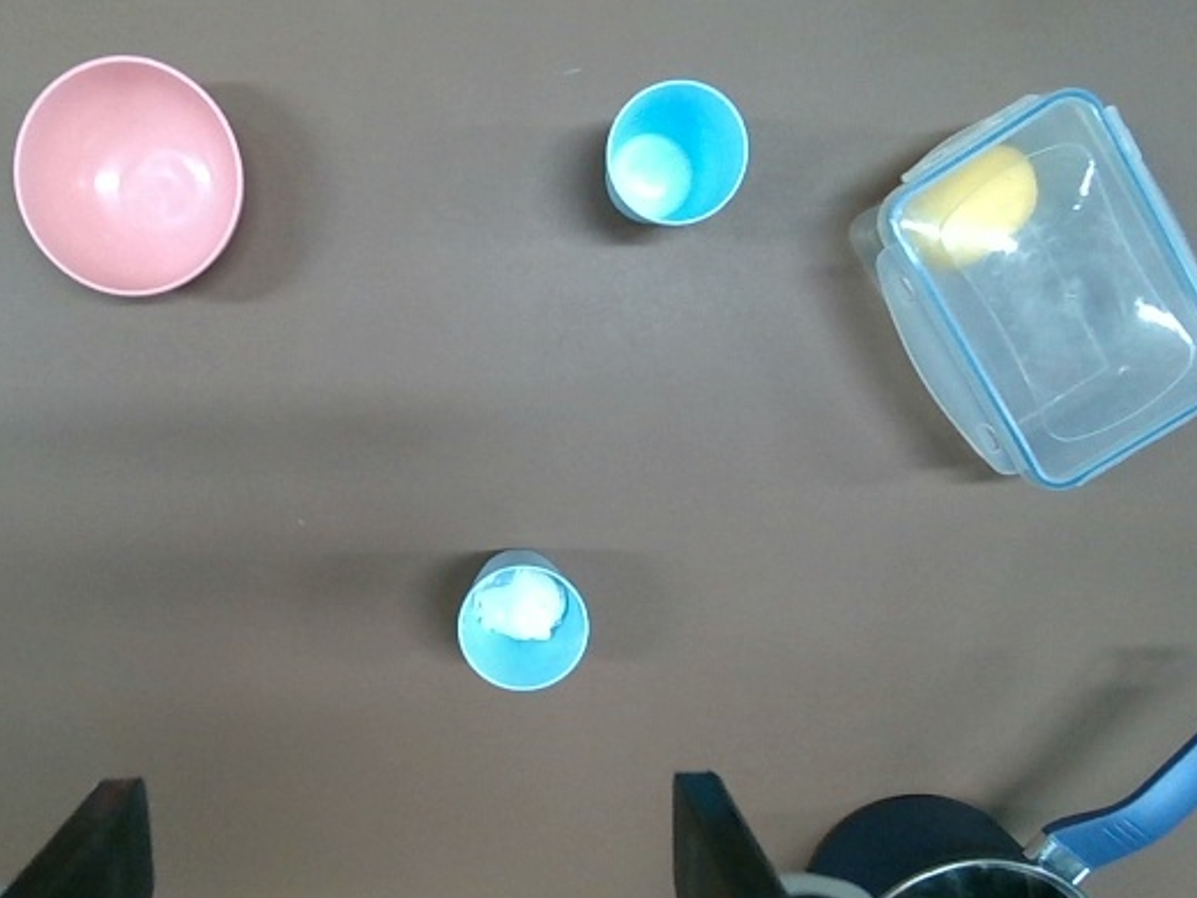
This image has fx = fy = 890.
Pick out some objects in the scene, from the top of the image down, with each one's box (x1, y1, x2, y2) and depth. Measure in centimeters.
1. pink bowl: [14, 55, 244, 297], 55.2 cm
2. blue cup: [605, 81, 748, 226], 55.2 cm
3. yellow lemon: [902, 145, 1038, 267], 50.7 cm
4. blue cup: [458, 550, 589, 691], 57.1 cm

